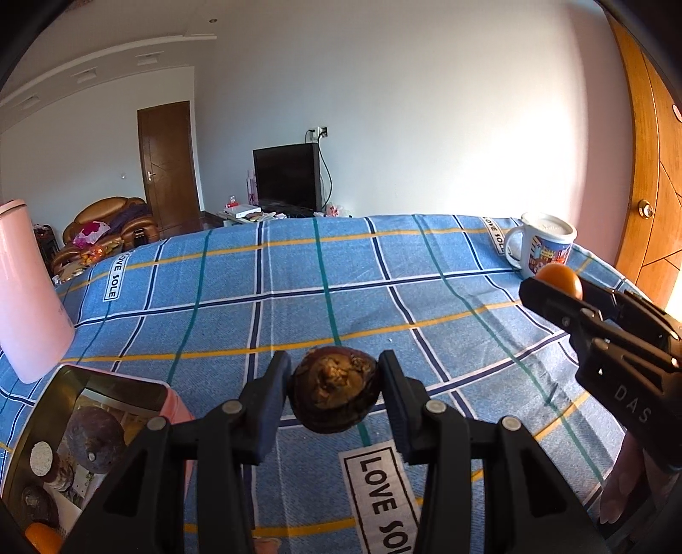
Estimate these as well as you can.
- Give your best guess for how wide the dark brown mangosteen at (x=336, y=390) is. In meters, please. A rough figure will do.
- ~0.04 m
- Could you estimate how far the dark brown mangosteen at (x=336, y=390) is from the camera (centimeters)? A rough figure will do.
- ~10 cm
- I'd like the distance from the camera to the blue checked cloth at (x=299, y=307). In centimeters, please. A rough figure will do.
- ~28 cm
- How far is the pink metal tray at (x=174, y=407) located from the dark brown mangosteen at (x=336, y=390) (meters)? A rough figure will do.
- ~0.11 m
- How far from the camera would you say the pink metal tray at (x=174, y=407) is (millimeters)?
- ~127 mm
